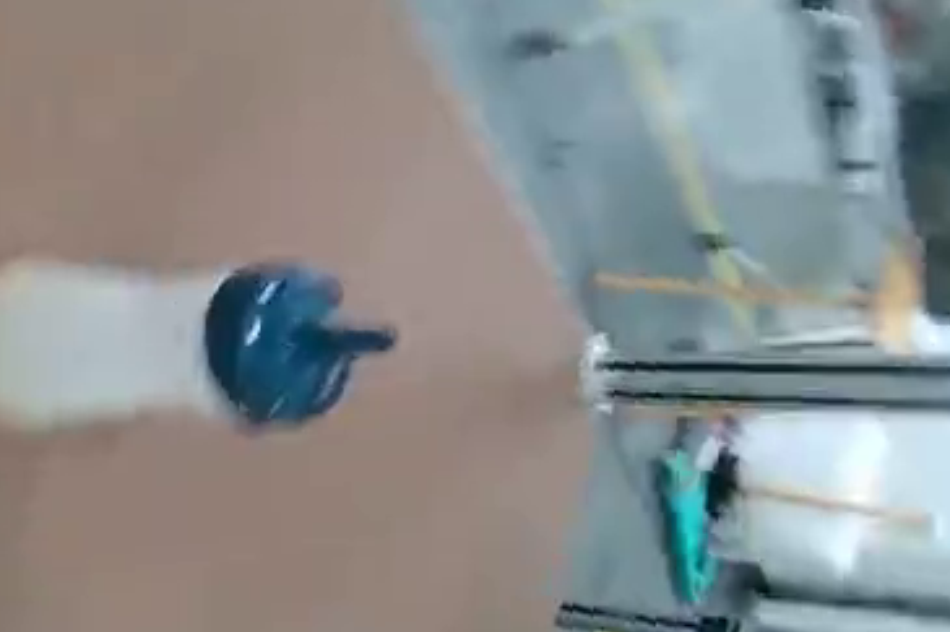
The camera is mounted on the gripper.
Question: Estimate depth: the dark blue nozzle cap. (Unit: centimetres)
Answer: 34.8

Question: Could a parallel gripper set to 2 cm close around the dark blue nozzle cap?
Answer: No.

